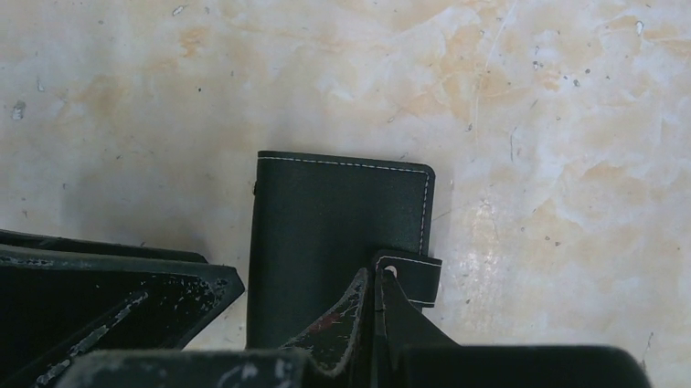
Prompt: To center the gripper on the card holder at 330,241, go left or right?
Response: Left

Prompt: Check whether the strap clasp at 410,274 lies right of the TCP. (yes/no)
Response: Yes

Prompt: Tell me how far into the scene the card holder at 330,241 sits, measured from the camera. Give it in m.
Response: 0.173 meters

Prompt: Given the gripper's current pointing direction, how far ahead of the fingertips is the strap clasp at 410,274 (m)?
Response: 0.013 meters

